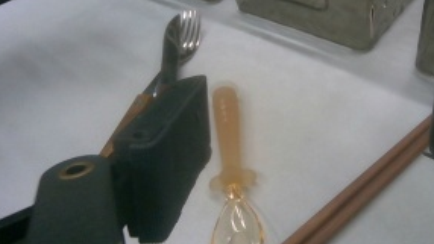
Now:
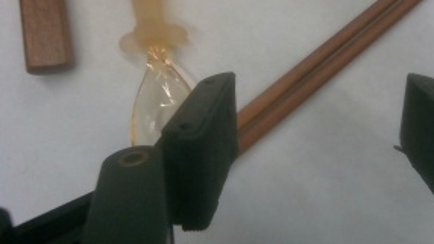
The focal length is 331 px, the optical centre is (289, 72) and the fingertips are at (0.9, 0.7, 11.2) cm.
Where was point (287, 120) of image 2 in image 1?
[333, 242]
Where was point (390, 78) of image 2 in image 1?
[418, 203]
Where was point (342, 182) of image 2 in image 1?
out of view
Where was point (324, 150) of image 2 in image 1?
out of view
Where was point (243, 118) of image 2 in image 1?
[294, 241]
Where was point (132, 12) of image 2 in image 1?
[220, 163]
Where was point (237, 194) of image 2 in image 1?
out of view
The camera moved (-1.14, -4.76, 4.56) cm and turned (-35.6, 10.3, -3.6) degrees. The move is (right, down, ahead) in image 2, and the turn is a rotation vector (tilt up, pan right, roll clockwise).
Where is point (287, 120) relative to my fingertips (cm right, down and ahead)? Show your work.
In image 1: (333, 242)
Lens distortion: small
Without the rotation = (333, 242) rotated by (35.6, -10.3, 3.6) degrees = (267, 23)
Disparity in y = 23 − 120 = -97 px
Pixels from centre = 23 − 72 = -49 px
Depth = (focal length × move down − pixels from centre × move ahead) / disparity = (331 × (-4.76) − (-49) × 4.56) / (-97) = (-1575.56 − (-223.44)) / (-97) = -1352.12 / (-97) = 13.9 cm
Right of the camera = (x − centre x) × depth / focal length = (287 − 289) × 13.9 / 331 = -0.1 cm
Down from the camera = (y − centre y) × depth / focal length = (120 − 72) × 13.9 / 331 = 2.0 cm
Offset = (right, down, depth) − fingertips = (-0.1, 2.0, 13.9) − (0.9, 0.7, 11.2) = (-1.0, 1.3, 2.7) cm
Would closing now pinch that exact spot? no
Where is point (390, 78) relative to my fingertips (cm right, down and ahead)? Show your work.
In image 1: (418, 203)
Lens distortion: small
Without the rotation = (418, 203) rotated by (35.6, -10.3, 3.6) degrees = (346, -7)
Disparity in y = -7 − 78 = -85 px
Pixels from centre = -7 − 72 = -79 px
Depth = (focal length × move down − pixels from centre × move ahead) / disparity = (331 × (-4.76) − (-79) × 4.56) / (-85) = (-1575.56 − (-360.24)) / (-85) = -1215.32 / (-85) = 14.3 cm
Right of the camera = (x − centre x) × depth / focal length = (390 − 289) × 14.3 / 331 = 4.4 cm
Down from the camera = (y − centre y) × depth / focal length = (78 − 72) × 14.3 / 331 = 0.3 cm
Offset = (right, down, depth) − fingertips = (4.4, 0.3, 14.3) − (0.9, 0.7, 11.2) = (3.5, -0.4, 3.1) cm
Would closing now pinch that exact spot? no
